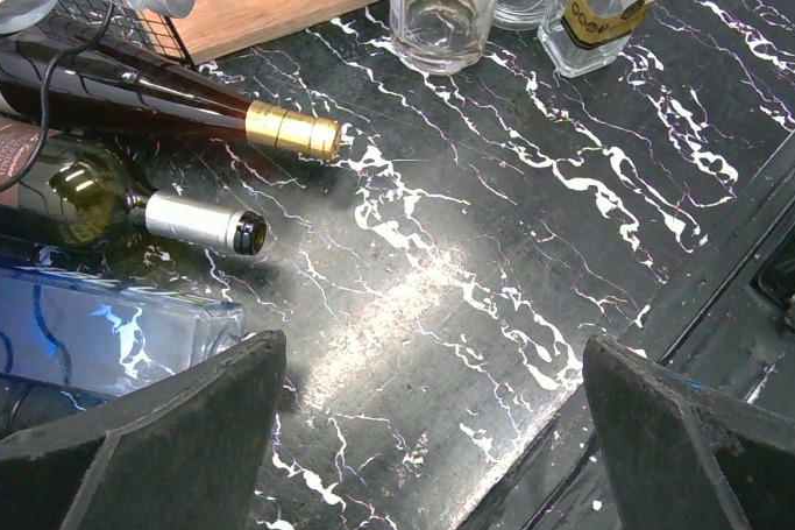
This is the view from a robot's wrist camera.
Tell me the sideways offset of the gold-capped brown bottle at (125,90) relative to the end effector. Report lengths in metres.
left by 0.214 metres
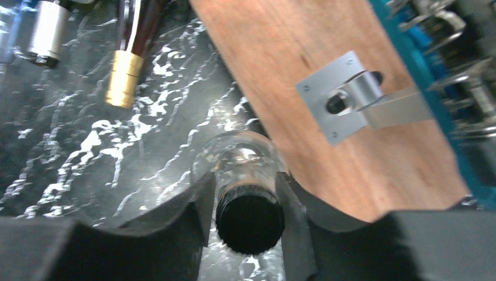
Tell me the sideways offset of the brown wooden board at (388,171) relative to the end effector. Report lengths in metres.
right by 0.203 metres
